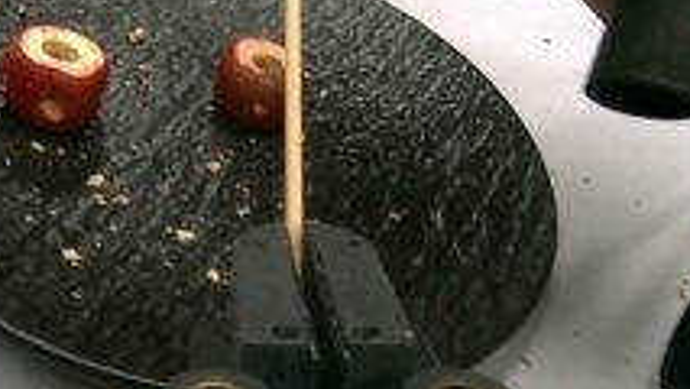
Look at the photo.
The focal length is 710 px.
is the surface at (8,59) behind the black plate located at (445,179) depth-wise No
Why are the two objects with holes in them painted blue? They aren't blue; they are red on the outside.
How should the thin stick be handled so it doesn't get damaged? Grip it gently and avoid bending it
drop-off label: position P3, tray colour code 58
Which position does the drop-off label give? The drop-off label gives position P3.
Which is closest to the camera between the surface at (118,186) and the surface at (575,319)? The surface at (118,186)
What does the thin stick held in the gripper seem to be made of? Light-coloured wood
